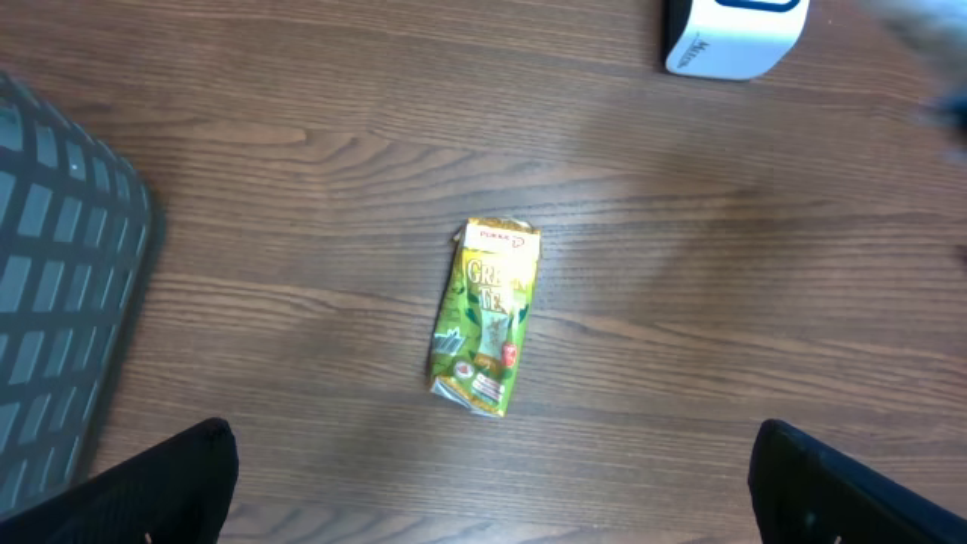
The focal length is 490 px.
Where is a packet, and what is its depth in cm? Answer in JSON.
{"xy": [485, 309], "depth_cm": 33.9}
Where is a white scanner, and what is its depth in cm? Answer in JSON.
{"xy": [730, 37], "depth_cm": 36.5}
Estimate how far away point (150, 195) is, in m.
0.331
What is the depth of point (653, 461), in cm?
38.6
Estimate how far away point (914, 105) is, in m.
0.435
